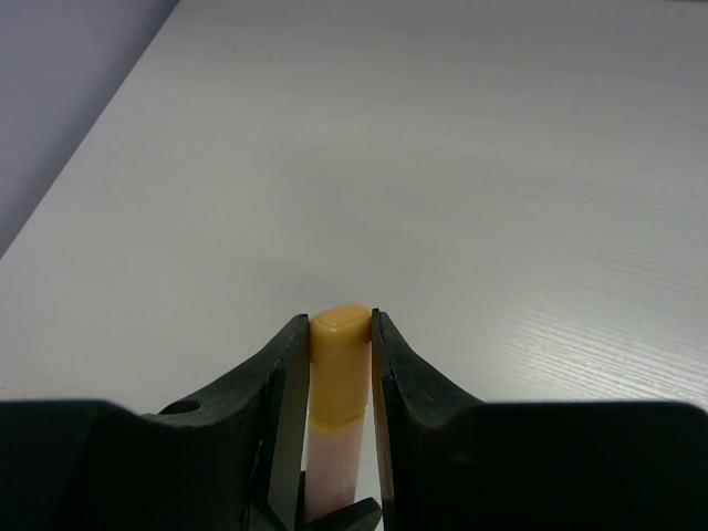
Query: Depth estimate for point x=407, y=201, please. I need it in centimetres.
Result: That's 38.3 centimetres.
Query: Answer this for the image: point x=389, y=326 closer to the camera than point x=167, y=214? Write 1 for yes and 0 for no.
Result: 1
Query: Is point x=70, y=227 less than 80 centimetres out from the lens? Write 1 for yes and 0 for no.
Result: 1
